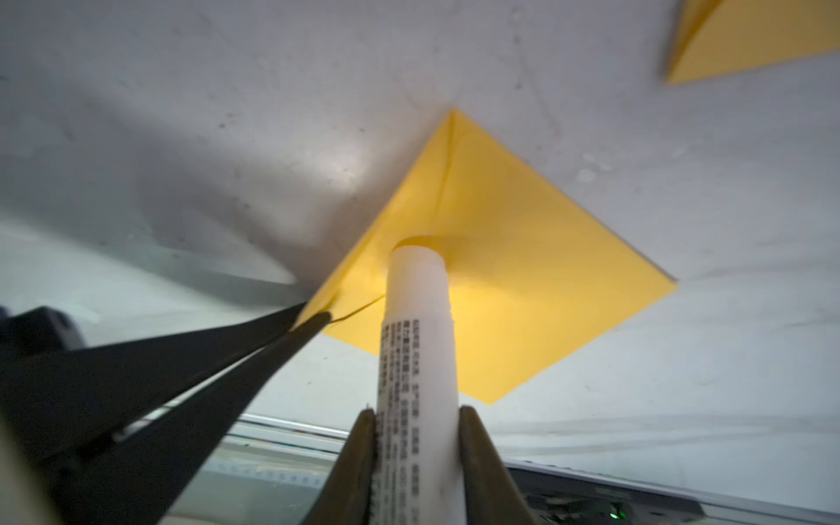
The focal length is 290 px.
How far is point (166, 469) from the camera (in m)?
0.073
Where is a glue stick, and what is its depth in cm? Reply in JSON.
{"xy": [416, 318], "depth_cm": 9.2}
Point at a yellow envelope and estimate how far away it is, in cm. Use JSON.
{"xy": [523, 272], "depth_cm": 11.5}
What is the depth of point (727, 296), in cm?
11.9
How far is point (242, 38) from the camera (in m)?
0.073
